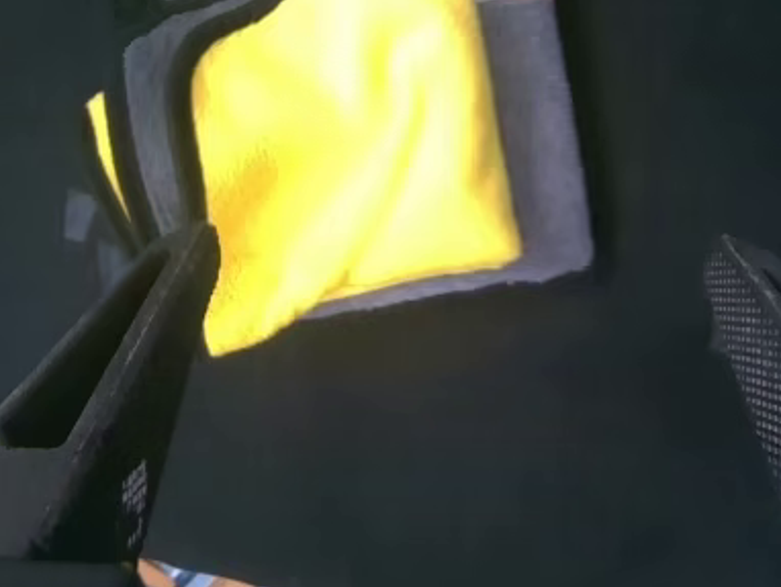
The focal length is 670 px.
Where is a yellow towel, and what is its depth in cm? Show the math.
Position in the image: (342, 107)
Opposite edges: (198, 148), (492, 94)
Apparent size = √((492 − 198)² + (148 − 94)²) = 299 px
Actual size ≈ 11.1 cm
Depth = focal length × actual size ÷ apparent size = 670 × 11.1 ÷ 299 = 24.9 cm
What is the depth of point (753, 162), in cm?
27.3
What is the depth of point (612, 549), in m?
0.315
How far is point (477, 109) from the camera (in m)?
0.236
